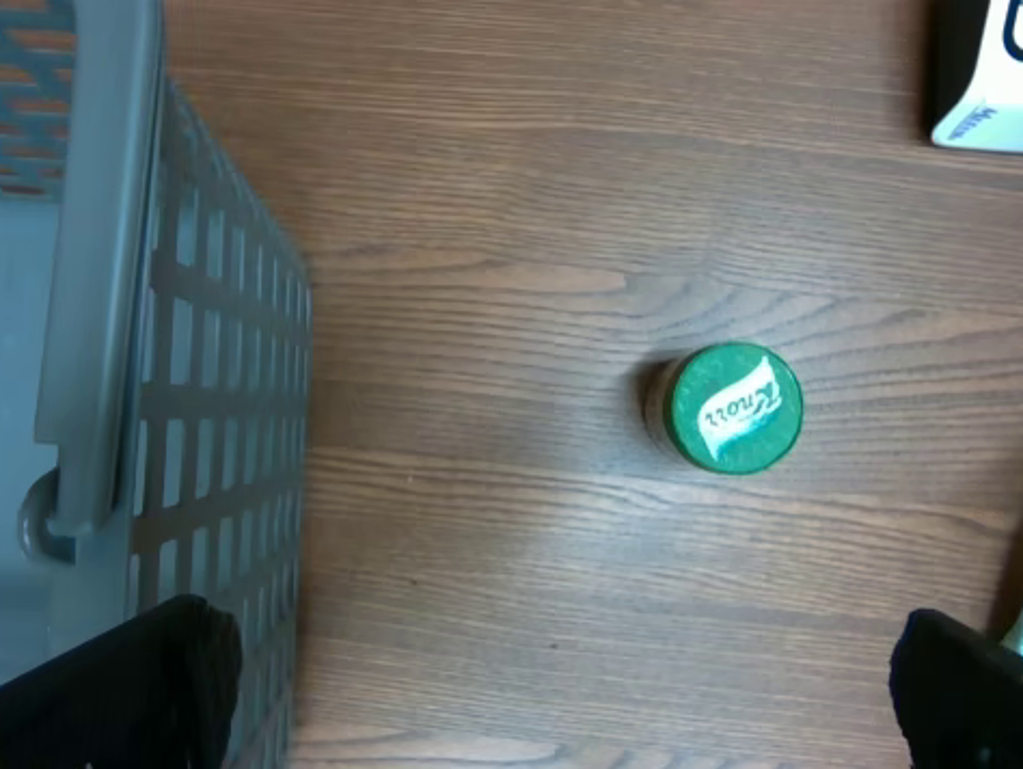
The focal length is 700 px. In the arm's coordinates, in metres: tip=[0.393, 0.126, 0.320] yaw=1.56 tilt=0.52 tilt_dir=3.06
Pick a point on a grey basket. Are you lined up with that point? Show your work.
Grey basket: pixel (87, 290)
Spot straight below the gripper: (530, 481)
Gap right in the picture ≈ -0.098 m
Gap up in the picture ≈ 0.057 m
Picture right, in the arm's axes = (cos(yaw), sin(yaw)) = (cos(1.56), sin(1.56)) = (0.011, 1.000)
Picture up, in the arm's axes = (-sin(yaw), cos(yaw)) = (-1.000, 0.011)
Move = gap right × picture right + gap up × picture up = -0.098 × (0.011, 1.000) + 0.057 × (-1.000, 0.011) = (-0.058, -0.097) m
Target = tip + move = (0.393, 0.126) + (-0.058, -0.097) = (0.335, 0.029) m
Length of the move = √((-0.058)² + (-0.097)²) = 0.113 m
Lined up (within 0.02 m)? 0.113 ≥ 0.02, so no
